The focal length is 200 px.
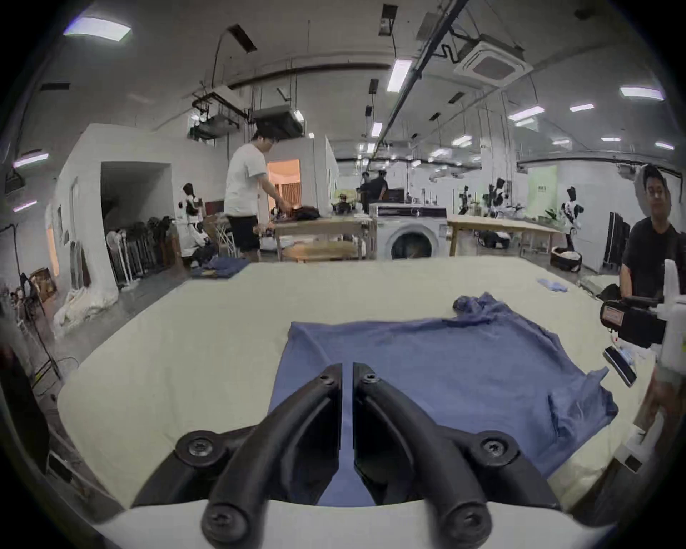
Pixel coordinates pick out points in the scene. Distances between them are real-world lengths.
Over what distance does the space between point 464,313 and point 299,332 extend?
1.382ft

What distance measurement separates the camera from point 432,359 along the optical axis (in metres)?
0.356

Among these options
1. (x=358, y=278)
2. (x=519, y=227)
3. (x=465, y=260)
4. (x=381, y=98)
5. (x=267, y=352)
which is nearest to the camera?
(x=267, y=352)

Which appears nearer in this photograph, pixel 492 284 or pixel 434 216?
pixel 492 284

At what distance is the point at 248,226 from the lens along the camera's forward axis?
67.69 inches

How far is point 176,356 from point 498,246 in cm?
493.3

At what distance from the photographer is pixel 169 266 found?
3306 mm

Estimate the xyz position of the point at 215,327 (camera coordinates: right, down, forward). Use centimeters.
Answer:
(-35.0, 14.4, 47.6)

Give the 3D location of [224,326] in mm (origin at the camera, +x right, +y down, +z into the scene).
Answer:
(-327, 141, 488)

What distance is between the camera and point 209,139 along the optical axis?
428.4 centimetres

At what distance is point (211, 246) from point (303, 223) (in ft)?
8.441

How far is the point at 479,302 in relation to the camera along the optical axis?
499mm

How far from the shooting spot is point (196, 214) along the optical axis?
294.9 cm

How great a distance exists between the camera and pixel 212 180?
4586 mm

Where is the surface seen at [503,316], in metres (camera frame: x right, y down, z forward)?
(0.437, 0.112, 0.437)

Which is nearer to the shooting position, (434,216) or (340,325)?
(340,325)

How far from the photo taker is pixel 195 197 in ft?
9.302

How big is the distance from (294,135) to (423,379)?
6.815 m

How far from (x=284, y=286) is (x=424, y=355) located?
55.6 cm

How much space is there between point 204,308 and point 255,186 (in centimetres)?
149.7

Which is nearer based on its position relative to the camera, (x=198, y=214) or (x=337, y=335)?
(x=337, y=335)

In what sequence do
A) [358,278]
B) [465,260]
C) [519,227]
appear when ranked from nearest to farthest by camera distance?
[358,278] → [465,260] → [519,227]

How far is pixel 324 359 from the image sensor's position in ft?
1.242
